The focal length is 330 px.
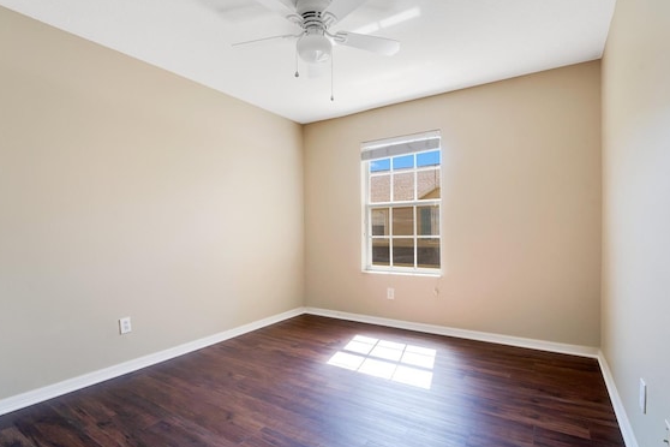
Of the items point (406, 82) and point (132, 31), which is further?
point (406, 82)

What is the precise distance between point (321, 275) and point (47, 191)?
286 centimetres

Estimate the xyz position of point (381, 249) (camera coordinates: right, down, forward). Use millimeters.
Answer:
(582, 322, 4087)

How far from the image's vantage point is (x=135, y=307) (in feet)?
9.25

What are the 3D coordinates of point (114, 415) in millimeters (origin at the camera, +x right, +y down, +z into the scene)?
(-1369, 1197, 2112)

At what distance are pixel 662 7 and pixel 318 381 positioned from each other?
2730mm

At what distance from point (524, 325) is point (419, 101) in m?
2.51

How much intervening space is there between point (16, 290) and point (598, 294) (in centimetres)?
433

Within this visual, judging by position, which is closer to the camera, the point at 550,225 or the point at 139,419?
the point at 139,419

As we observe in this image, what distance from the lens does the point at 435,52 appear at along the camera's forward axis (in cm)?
265

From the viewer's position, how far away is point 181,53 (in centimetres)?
274

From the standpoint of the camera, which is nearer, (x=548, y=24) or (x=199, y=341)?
(x=548, y=24)

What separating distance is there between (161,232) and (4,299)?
107cm

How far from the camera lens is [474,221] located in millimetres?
3292

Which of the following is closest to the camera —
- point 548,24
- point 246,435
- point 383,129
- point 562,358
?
point 246,435

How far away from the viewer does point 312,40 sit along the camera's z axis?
6.73 ft

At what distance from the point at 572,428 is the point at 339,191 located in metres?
3.18

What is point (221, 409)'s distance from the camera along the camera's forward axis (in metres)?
2.15

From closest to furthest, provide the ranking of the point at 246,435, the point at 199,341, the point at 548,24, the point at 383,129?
the point at 246,435, the point at 548,24, the point at 199,341, the point at 383,129

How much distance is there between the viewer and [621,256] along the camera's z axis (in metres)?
1.93

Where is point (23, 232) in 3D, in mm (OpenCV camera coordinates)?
(-2035, 61, 2265)

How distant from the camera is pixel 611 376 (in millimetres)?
2193

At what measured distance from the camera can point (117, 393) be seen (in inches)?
94.2
